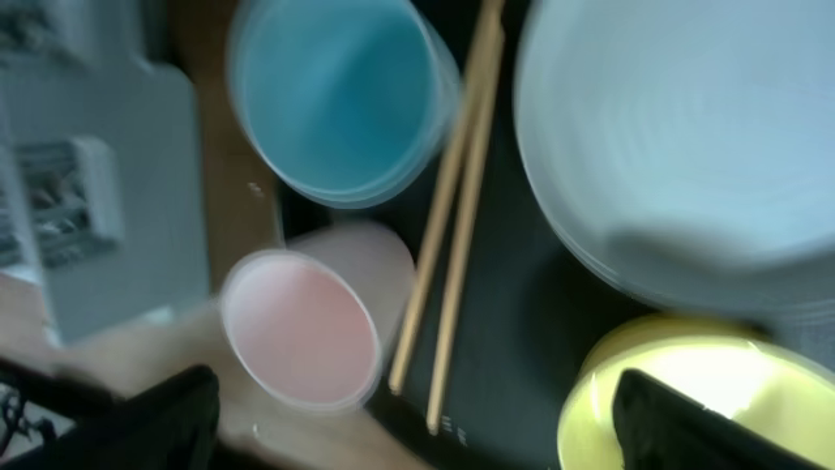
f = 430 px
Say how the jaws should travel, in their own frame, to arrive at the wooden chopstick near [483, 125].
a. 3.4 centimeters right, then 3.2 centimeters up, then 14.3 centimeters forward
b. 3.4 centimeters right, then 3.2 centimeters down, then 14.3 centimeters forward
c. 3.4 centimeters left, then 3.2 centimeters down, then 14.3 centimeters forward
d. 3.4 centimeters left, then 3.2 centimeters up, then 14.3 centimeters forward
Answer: a
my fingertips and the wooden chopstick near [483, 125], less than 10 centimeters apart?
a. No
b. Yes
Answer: a
